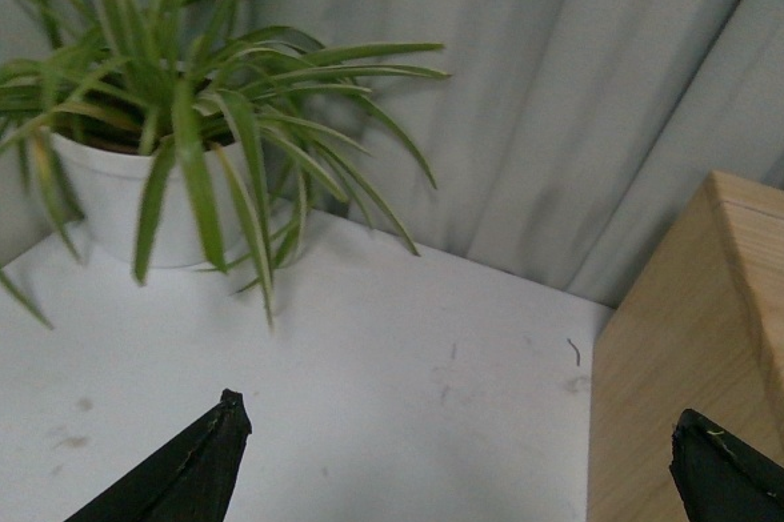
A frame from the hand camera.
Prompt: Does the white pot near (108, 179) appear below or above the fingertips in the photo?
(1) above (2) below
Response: 1

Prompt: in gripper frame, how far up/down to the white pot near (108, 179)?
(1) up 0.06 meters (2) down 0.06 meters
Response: 2

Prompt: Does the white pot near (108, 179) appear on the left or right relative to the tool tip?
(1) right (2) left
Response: 2

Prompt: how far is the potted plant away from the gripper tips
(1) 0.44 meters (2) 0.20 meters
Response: 1

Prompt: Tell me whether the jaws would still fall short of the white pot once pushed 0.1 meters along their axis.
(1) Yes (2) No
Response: 1

